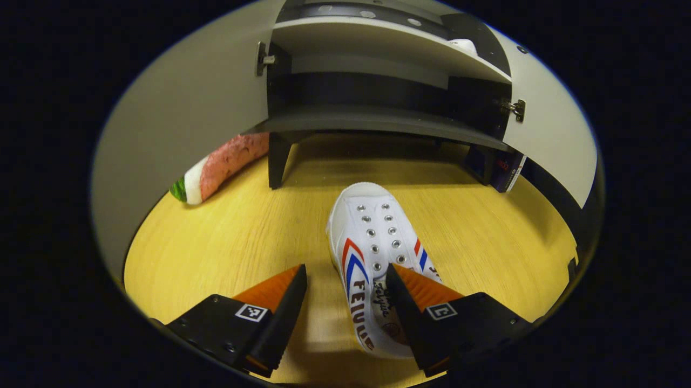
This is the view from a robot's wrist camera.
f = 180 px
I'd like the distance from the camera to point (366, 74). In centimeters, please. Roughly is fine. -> 33 centimeters
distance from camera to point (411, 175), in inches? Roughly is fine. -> 12 inches
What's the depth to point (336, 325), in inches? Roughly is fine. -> 4 inches
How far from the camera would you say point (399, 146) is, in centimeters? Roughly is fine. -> 43 centimeters
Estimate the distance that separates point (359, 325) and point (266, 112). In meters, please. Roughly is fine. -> 0.26 meters
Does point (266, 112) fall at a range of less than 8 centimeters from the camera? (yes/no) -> no
